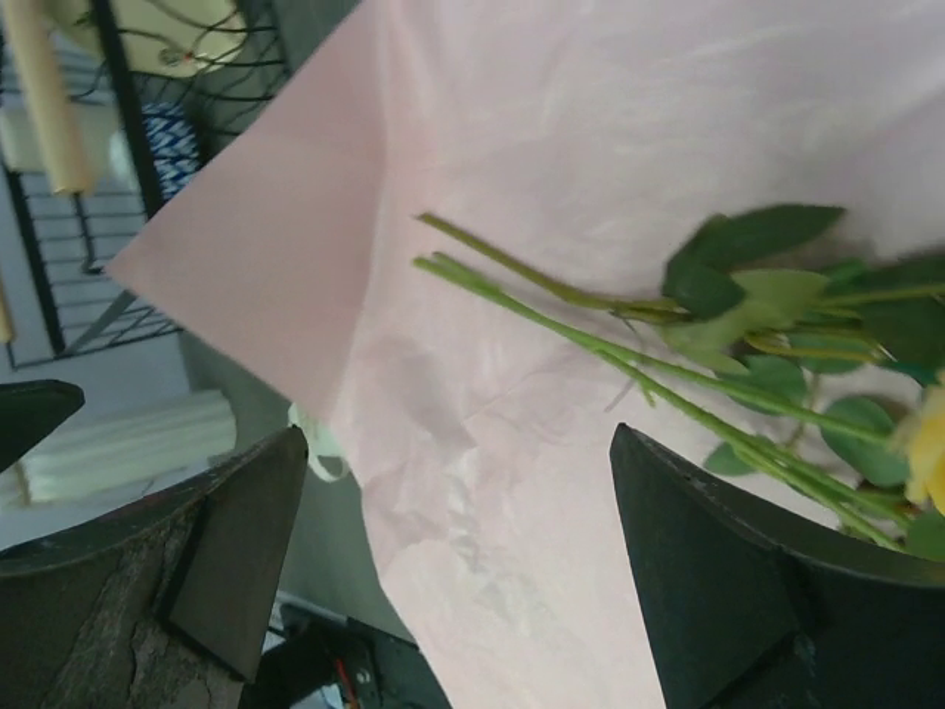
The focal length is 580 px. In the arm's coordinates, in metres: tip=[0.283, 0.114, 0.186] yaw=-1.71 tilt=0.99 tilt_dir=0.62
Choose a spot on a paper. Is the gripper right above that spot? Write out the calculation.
Paper: pixel (576, 132)
Where the gripper would land: (708, 354)
Offset right in the picture ≈ -0.087 m
Offset up in the picture ≈ 0.101 m
Picture right, in the arm's axes = (cos(yaw), sin(yaw)) = (cos(-1.71), sin(-1.71)) = (-0.139, -0.990)
Picture up, in the arm's axes = (-sin(yaw), cos(yaw)) = (0.990, -0.139)
Move = offset right * picture right + offset up * picture up = -0.087 * (-0.139, -0.990) + 0.101 * (0.990, -0.139) = (0.112, 0.072) m
Goal = tip + move = (0.283, 0.114) + (0.112, 0.072) = (0.395, 0.186) m
Length of the move = sqrt(0.112^2 + 0.072^2) = 0.133 m
Lined up (within 0.02 m)? 0.133 >= 0.02, so no
